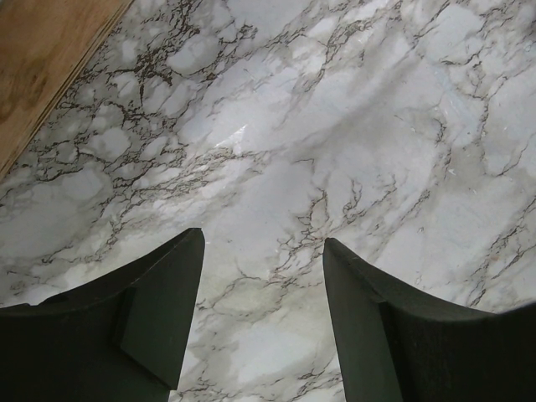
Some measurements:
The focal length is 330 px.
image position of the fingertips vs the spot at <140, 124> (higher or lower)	lower
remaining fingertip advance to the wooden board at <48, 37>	15.5 cm
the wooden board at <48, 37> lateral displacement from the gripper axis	14.9 cm to the left
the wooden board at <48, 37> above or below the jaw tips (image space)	above
